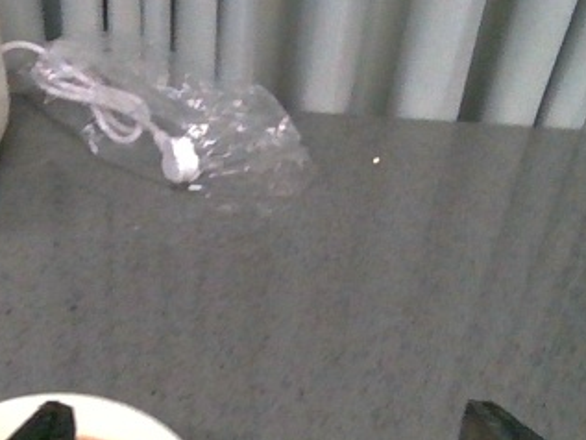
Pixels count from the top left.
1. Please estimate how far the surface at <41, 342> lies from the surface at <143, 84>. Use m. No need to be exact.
Around 0.25 m.
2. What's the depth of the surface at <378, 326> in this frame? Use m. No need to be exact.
Around 0.43 m.
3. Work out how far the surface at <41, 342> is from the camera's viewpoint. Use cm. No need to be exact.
Around 38 cm.
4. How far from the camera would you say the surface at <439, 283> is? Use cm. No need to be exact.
Around 47 cm.
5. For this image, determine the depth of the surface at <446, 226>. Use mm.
Around 536 mm.
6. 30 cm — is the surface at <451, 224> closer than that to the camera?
No.
